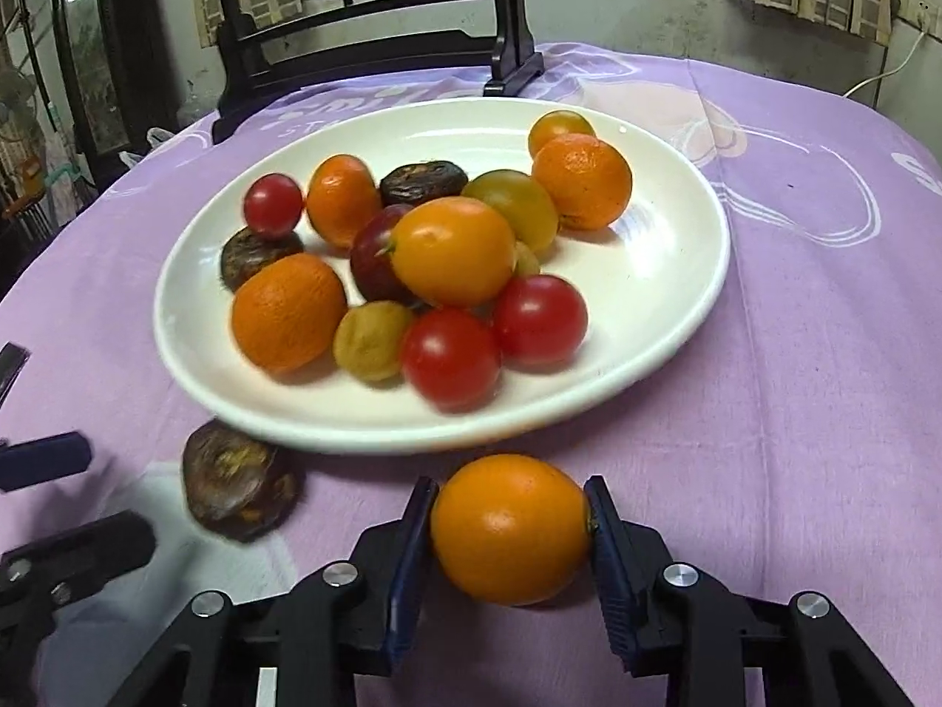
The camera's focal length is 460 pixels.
Does the orange at [511, 539] measure over 5 centimeters across? True or false?

false

The white plate at [651, 278] doesn't move, so does the orange at [511, 539] have to travel farther from the camera or closer to the camera to get to it?

farther

in the picture, is the white plate at [651, 278] down or up relative to the orange at [511, 539]?

up

Identify the direction, left or right, in which the white plate at [651, 278] must move to be horizontally centred in the picture.

left

